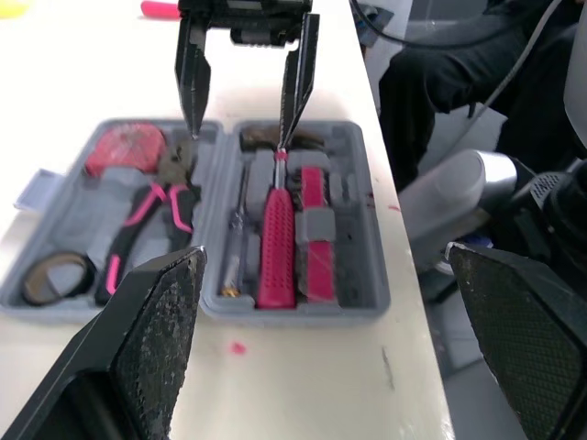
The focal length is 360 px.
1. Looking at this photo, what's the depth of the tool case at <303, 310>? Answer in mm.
around 216 millimetres
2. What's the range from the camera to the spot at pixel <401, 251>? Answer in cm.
around 26.5 centimetres
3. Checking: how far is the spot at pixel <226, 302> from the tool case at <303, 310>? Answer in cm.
around 4.7 centimetres
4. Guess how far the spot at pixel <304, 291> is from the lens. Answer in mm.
around 229 millimetres
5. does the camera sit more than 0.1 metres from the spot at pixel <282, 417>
yep
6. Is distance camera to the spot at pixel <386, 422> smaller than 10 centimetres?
nope
